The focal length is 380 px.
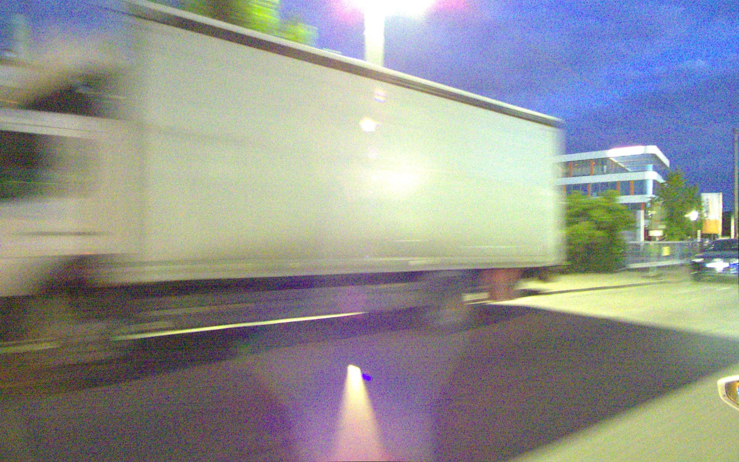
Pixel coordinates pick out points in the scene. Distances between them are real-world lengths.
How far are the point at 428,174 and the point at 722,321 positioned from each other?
645cm

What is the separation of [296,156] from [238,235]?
3.89 feet

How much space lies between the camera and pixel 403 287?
5698mm

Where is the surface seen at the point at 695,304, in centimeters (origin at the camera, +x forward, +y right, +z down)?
(930, 793, 167)

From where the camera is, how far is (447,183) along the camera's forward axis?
6.04 meters

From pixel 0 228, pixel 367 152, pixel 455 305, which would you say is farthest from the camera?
pixel 455 305

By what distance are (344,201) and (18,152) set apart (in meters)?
3.38

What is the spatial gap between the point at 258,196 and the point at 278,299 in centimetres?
123

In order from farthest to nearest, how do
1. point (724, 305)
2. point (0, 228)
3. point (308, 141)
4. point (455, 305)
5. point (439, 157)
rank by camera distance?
point (724, 305), point (455, 305), point (439, 157), point (308, 141), point (0, 228)

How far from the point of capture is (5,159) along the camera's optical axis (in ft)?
11.8

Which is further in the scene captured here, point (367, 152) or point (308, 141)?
point (367, 152)

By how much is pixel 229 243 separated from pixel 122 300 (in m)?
1.21

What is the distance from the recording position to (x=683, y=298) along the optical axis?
33.7ft

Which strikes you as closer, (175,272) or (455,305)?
(175,272)

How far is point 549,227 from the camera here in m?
7.40

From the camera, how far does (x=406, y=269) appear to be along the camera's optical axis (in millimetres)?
5610

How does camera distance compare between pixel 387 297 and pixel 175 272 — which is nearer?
pixel 175 272

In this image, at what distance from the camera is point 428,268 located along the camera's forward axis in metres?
5.86

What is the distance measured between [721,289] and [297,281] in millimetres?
14560

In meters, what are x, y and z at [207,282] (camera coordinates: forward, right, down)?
(4.24, -1.85, 0.52)

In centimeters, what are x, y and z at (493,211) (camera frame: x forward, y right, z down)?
(661, 212, -38)

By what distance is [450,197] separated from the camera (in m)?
6.09

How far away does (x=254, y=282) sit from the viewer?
448 cm
